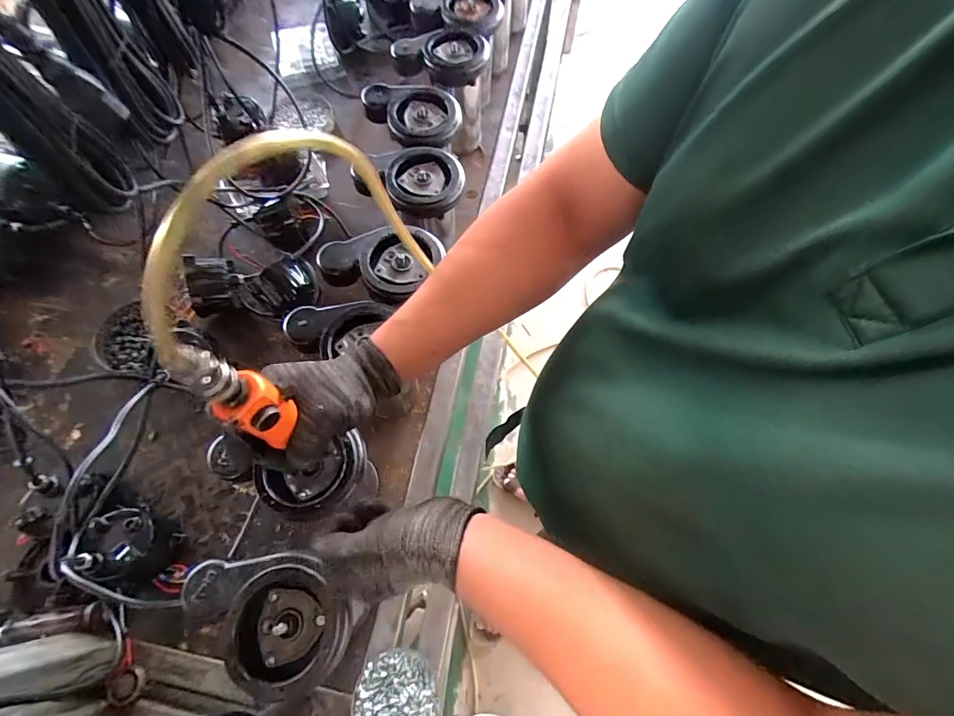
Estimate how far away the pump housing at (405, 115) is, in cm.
71.2
